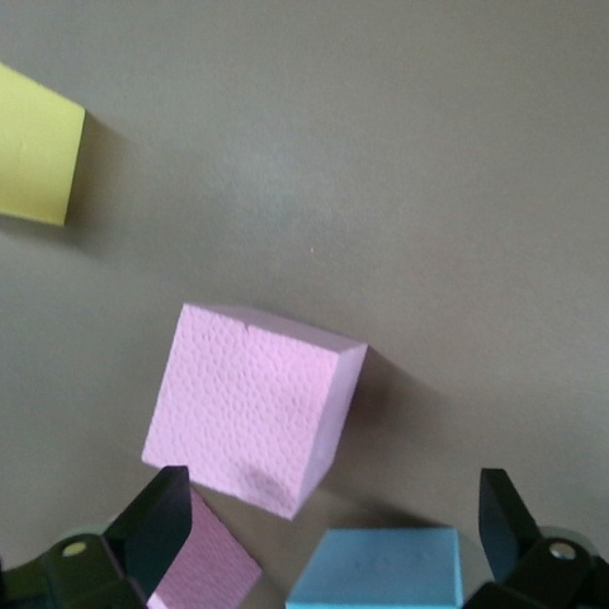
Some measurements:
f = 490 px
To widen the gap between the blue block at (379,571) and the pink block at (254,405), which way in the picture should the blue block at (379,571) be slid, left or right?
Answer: right
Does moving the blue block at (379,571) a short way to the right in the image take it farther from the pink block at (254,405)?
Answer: yes
